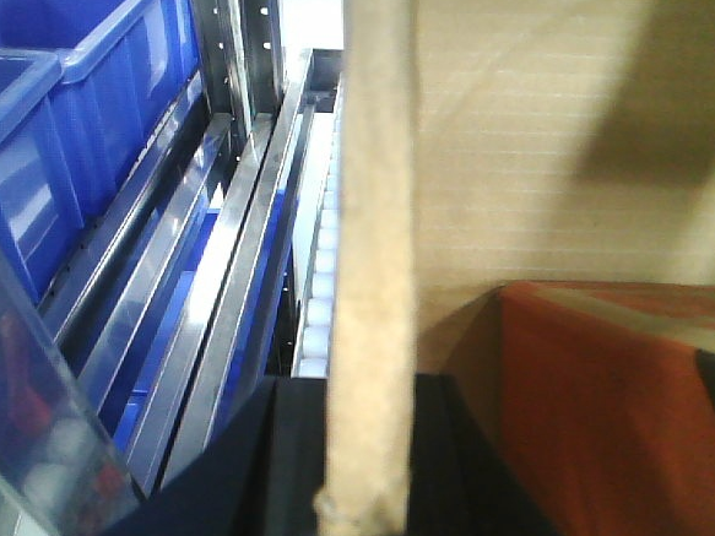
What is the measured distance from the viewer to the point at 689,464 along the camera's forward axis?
15.3cm

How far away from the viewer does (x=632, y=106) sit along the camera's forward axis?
25.0 centimetres

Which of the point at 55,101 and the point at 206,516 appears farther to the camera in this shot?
the point at 55,101

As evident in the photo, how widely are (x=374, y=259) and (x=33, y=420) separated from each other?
0.192 meters

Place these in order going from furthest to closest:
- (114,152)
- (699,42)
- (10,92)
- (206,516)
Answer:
(114,152) → (10,92) → (699,42) → (206,516)

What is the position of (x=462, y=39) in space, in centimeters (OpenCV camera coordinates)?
(4.4, -9.5, 25.1)

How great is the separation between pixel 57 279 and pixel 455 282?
0.436 meters

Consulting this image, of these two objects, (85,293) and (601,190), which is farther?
(85,293)

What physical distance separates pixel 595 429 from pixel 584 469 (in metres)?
0.024

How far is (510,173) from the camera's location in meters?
0.255

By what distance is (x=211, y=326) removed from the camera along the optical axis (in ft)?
1.707

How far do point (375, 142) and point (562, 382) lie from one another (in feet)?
0.558

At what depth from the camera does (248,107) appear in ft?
2.667

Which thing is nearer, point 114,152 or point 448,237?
point 448,237

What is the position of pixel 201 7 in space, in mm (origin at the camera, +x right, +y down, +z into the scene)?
(-195, -326, 747)

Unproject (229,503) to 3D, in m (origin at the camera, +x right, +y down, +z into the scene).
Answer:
(-0.015, 0.028, 0.075)

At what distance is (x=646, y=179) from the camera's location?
0.256 meters

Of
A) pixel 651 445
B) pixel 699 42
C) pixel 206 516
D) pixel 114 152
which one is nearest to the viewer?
pixel 206 516

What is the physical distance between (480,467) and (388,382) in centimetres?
2.2

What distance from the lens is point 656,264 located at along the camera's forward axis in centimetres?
26.2

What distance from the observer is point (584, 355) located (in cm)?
20.0

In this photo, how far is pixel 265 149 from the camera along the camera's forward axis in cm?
75.5

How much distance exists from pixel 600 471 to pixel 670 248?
0.353 ft
